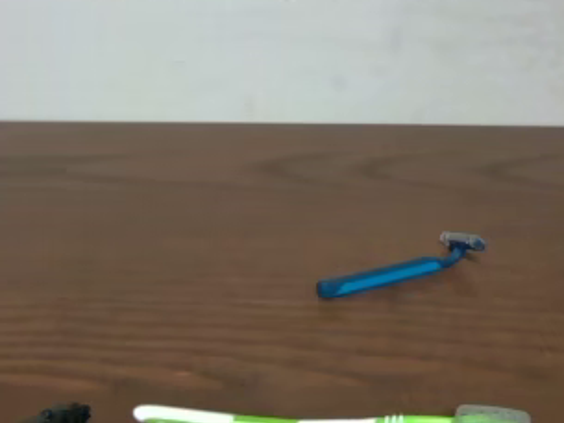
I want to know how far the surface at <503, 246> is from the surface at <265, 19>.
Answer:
Close to 12.0 inches.
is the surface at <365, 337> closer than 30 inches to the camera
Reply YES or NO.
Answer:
YES
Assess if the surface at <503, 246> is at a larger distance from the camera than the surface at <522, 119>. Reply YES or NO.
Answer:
NO
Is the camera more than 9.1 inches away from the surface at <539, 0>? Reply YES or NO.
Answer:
YES
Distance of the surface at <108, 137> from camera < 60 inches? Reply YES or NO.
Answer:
YES
